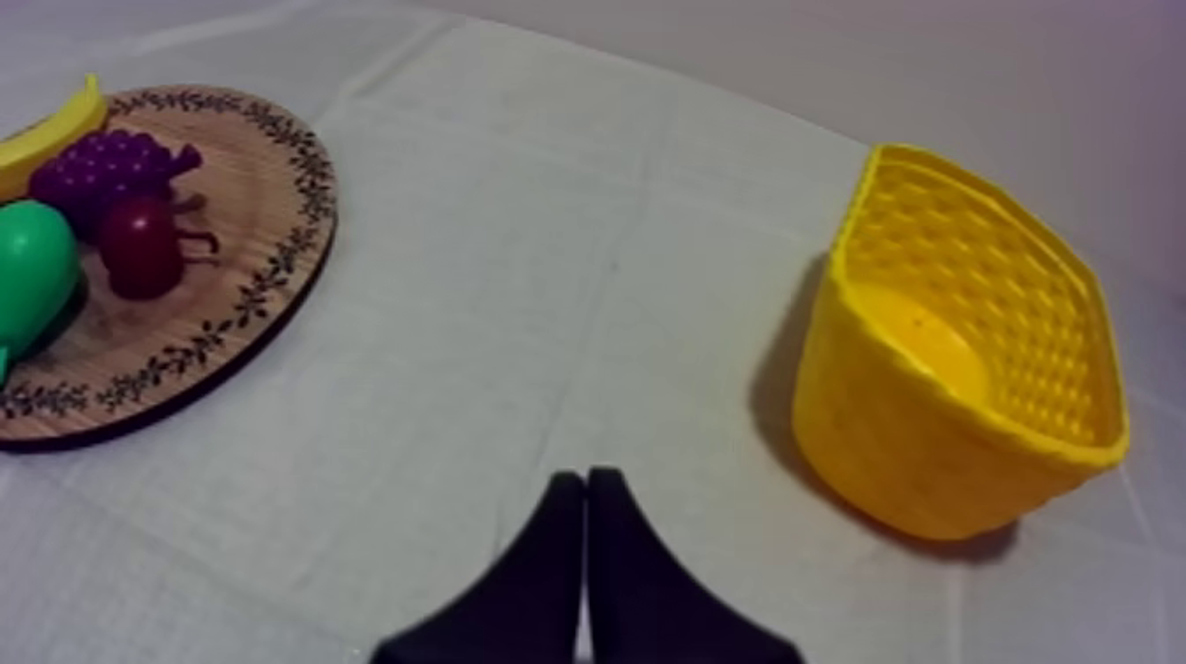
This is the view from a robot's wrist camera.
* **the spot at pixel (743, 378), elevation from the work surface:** 0.00 m
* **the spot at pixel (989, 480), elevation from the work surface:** 0.07 m
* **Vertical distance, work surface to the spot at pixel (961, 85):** 0.10 m
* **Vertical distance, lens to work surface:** 0.26 m
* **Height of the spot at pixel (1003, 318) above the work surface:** 0.04 m
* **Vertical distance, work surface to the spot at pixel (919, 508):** 0.04 m
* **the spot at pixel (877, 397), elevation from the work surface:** 0.08 m
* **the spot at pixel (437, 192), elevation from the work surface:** 0.00 m
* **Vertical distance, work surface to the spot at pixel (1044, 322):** 0.07 m
